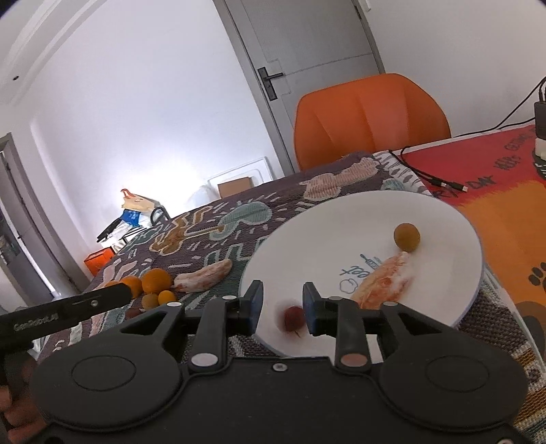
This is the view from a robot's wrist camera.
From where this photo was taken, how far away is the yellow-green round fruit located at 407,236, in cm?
The camera is 21.0 centimetres from the yellow-green round fruit located at 407,236.
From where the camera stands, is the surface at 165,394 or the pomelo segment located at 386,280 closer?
The surface at 165,394 is in front.
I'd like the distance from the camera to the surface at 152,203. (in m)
The surface at 152,203 sits about 1.810 metres away.
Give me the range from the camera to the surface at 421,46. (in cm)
Roughly 80.4 centimetres from the viewpoint.
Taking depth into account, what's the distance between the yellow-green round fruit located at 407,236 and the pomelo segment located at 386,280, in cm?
About 5.7 centimetres.
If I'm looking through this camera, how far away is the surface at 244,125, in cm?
Roughly 159.7 centimetres from the viewpoint.
